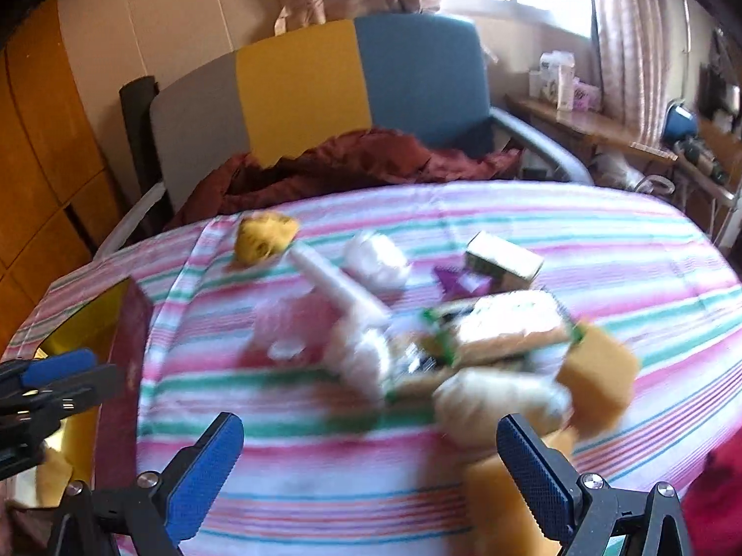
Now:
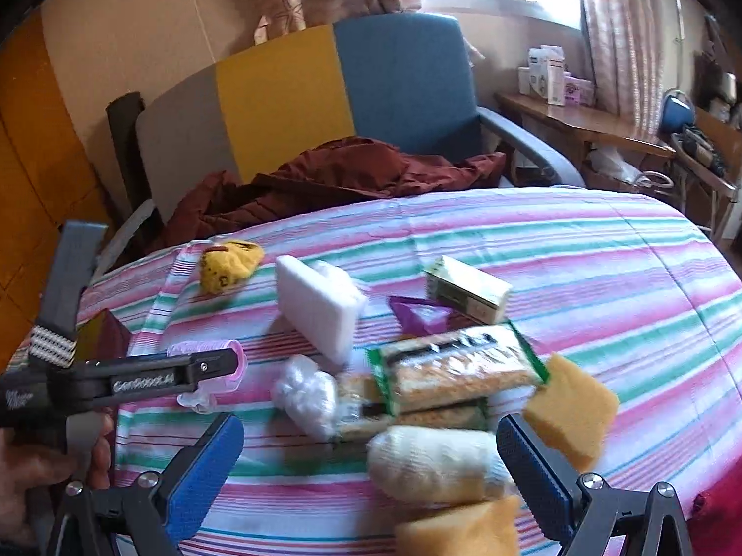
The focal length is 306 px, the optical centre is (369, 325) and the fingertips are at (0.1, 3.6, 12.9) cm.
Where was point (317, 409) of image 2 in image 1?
[371, 368]
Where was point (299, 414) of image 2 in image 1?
[351, 373]
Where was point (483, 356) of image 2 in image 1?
[526, 317]
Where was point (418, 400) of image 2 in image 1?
[474, 353]
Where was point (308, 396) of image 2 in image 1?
[360, 356]
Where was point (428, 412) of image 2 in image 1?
[482, 364]
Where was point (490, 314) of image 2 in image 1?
[525, 286]
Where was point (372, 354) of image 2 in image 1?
[425, 315]
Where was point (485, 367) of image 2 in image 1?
[528, 327]
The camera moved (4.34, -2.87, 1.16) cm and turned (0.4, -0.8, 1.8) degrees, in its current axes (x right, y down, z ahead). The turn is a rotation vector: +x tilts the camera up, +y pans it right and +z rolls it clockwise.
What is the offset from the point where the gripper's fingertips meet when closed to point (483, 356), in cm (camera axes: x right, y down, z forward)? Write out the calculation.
In image 1: (526, 317)
Lens distortion: too large to triangulate
Estimated depth ~ 18.7 cm
Right of the camera ~ 7.3 cm
Down from the camera ~ 2.0 cm
Offset = (right, down, depth) - fingertips = (7.3, 2.0, 18.7) - (0.1, 3.6, 12.9) = (7.2, -1.6, 5.8) cm
If I closed now, would that point be between the fingertips? no
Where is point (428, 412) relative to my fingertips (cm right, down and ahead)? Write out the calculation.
In image 1: (482, 364)
Lens distortion: small
Corrected for the turn = (482, 364) rotated by (-0.4, 0.8, -1.8) degrees = (488, 363)
Disparity in x = 488 - 428 = 60 px
Pixels from centre = 488 - 369 = 119 px
Depth = (focal length * move right - pixels from centre * move ahead) / disparity = (306 * 4.34 - 119 * 1.16) / 60 = (1328.04 - 138.04) / 60 = 1190 / 60 = 19.8 cm
Right of the camera ~ 4.0 cm
Down from the camera ~ 5.9 cm
Offset = (right, down, depth) - fingertips = (4.0, 5.9, 19.8) - (0.1, 3.6, 12.9) = (3.9, 2.3, 6.9) cm
If I closed now, would that point be between the fingertips? no
